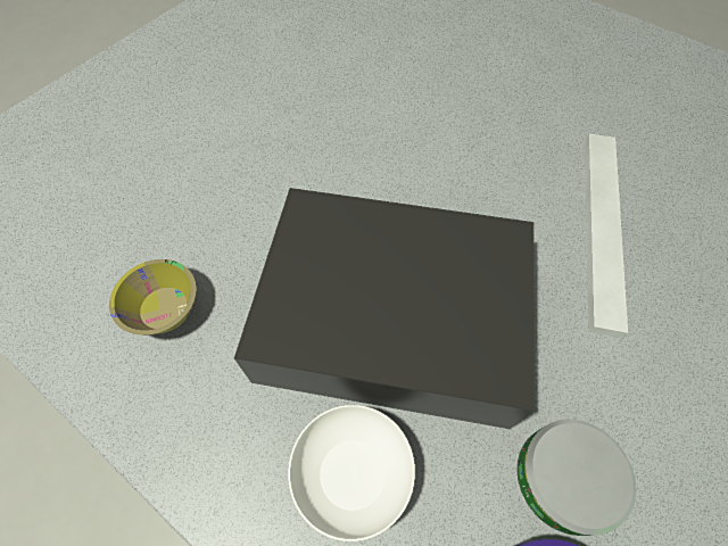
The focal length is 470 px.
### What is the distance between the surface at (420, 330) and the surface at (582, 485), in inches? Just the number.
7

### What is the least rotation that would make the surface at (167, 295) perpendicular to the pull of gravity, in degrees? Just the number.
0

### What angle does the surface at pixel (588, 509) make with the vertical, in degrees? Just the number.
90

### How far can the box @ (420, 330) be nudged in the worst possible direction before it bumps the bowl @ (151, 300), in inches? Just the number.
3

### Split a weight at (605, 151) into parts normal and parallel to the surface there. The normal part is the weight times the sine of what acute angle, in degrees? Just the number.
90

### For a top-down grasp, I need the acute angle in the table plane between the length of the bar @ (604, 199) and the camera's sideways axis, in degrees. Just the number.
78

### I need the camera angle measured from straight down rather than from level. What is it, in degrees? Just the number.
30

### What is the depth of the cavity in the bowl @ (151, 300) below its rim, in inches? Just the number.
1

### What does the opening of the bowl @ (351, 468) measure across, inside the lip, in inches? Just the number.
4

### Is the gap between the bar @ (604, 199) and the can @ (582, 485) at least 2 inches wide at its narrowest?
Yes

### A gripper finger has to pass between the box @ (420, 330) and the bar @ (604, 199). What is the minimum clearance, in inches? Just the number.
3

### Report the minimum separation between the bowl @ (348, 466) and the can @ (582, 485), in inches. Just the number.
4

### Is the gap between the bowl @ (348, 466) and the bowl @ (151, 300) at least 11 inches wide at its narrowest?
No

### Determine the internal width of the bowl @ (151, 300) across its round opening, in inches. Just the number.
3

